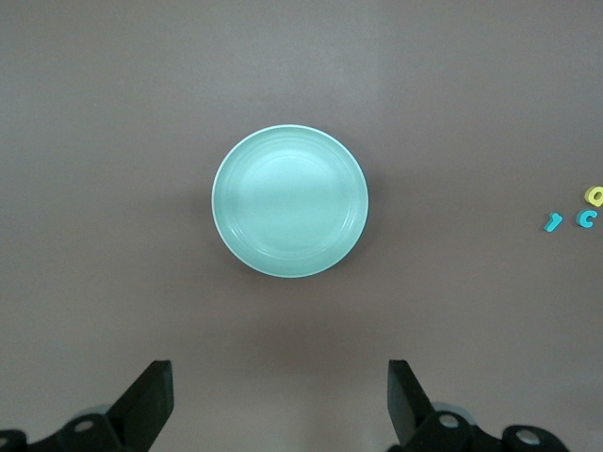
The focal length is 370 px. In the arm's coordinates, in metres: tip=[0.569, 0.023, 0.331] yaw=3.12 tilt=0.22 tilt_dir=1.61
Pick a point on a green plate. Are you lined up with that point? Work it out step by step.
Green plate: pixel (289, 193)
Spot straight below the gripper: (292, 200)
Offset right in the picture ≈ -0.003 m
Offset up in the picture ≈ 0.009 m
Picture right, in the arm's axes = (cos(yaw), sin(yaw)) = (cos(3.12), sin(3.12)) = (-1.000, 0.022)
Picture up, in the arm's axes = (-sin(yaw), cos(yaw)) = (-0.022, -1.000)
Move = offset right × picture right + offset up × picture up = -0.003 × (-1.000, 0.022) + 0.009 × (-0.022, -1.000) = (0.003, -0.009) m
New position = tip + move = (0.569, 0.023) + (0.003, -0.009) = (0.572, 0.014) m
Length of the move = √(0.003² + (-0.009)²) = 0.009 m
Lined up (within 0.02 m)? 0.009 < 0.02, so yes
